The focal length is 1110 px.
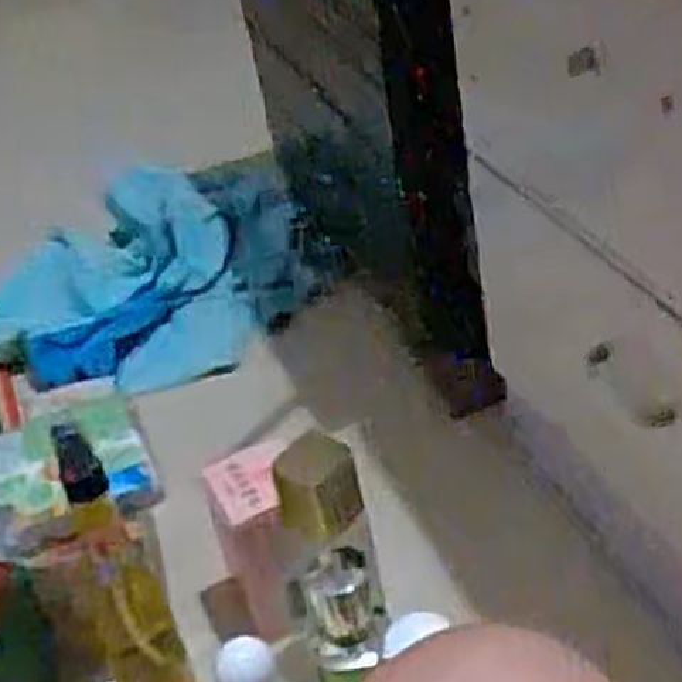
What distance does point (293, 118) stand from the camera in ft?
3.379

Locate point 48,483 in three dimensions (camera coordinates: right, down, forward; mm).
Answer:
(-175, 85, 715)

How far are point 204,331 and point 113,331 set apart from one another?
86 mm

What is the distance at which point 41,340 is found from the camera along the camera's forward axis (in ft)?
3.514

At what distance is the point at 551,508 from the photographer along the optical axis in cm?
86.6

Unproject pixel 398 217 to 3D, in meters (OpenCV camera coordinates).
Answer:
(0.053, -0.115, 1.025)

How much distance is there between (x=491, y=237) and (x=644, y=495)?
0.236 m

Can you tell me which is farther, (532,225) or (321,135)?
(321,135)

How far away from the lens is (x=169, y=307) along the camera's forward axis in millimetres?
1082

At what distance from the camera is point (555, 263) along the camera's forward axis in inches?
35.11

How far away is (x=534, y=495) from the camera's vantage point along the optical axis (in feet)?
2.863

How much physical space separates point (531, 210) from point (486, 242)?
0.159ft

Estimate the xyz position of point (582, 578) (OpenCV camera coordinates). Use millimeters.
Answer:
(188, 184, 862)

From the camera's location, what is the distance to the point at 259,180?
3.555ft

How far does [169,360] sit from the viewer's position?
1.060 meters

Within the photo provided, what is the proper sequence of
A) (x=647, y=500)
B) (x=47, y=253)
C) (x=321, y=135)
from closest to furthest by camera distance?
(x=647, y=500) → (x=321, y=135) → (x=47, y=253)

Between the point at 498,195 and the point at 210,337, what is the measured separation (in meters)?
0.330

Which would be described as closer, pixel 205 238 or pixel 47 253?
pixel 205 238

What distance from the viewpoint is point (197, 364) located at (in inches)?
41.44

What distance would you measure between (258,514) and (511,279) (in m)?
0.319

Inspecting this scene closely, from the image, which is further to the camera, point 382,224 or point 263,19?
point 382,224

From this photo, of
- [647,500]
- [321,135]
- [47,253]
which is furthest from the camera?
[47,253]

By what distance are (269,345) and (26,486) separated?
1.168 feet
